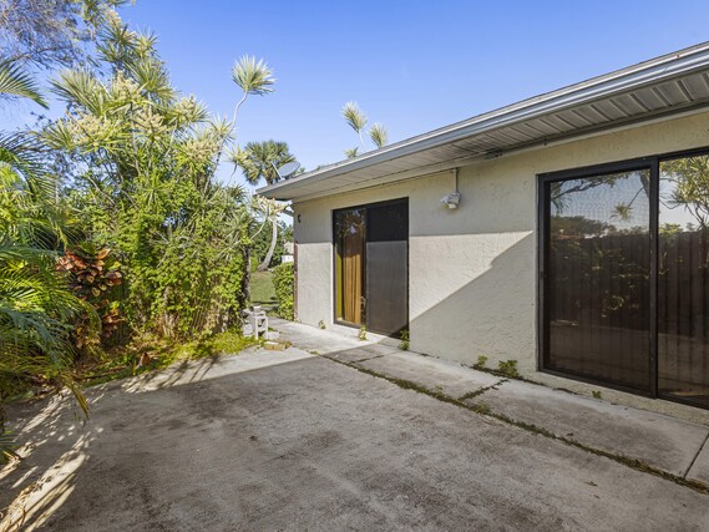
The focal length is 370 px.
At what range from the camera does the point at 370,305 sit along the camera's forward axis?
6.51m

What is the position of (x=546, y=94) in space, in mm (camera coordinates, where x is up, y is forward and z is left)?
(1503, 3263, -1669)

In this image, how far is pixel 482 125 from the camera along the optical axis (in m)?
3.64

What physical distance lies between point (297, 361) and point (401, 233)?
262cm

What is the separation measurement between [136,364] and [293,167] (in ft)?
13.9

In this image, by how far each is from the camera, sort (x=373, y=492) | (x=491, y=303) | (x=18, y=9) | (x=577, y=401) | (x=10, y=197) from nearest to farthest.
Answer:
(x=373, y=492), (x=10, y=197), (x=577, y=401), (x=491, y=303), (x=18, y=9)

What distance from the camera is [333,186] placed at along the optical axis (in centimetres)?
640

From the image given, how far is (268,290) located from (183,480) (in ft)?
44.2

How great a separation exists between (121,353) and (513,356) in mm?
5224

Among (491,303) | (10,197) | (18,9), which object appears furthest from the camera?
(18,9)

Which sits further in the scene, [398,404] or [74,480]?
[398,404]

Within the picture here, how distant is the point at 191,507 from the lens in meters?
2.06

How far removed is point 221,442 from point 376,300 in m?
3.94

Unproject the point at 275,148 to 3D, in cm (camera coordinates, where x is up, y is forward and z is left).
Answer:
(589, 1819, 398)

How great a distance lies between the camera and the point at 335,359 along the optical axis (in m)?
5.18

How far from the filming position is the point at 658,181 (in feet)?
11.4

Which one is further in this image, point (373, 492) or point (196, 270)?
point (196, 270)

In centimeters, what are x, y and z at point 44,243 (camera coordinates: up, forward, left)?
(28, 432, 381)

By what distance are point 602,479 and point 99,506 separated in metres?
3.09

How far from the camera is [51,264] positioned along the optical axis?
9.69ft

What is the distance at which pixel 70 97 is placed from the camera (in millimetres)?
6000

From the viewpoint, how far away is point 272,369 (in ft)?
15.5

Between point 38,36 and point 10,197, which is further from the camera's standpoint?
point 38,36
